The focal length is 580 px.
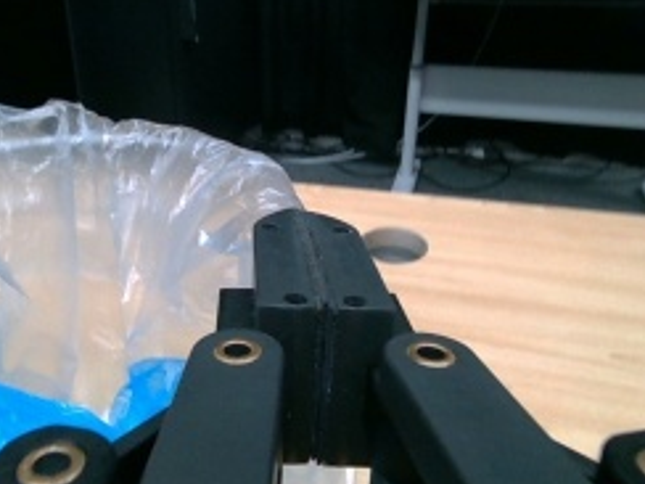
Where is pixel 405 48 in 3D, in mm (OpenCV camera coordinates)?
(256, -607, 1824)

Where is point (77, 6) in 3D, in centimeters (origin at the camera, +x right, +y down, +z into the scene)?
(-58.7, -56.7, 129.8)

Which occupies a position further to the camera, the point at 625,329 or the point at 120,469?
the point at 625,329

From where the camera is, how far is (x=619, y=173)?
1.918 metres

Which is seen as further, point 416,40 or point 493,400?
point 416,40

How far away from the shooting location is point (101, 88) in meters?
1.405

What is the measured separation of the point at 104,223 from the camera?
194 millimetres

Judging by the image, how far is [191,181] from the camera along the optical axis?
187mm

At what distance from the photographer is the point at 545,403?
306 millimetres

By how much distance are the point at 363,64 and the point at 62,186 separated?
72.15 inches

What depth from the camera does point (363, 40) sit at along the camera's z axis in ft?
6.170

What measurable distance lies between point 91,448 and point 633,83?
182.9 cm

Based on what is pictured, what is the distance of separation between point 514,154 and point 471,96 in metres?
0.407

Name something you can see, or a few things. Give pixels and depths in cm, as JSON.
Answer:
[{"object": "bag", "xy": [22, 207], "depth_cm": 18.8}]

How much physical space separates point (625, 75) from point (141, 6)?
129.3 centimetres

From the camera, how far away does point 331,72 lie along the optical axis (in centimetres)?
203.0

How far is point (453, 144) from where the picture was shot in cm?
206.7

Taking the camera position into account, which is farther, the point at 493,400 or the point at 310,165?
the point at 310,165
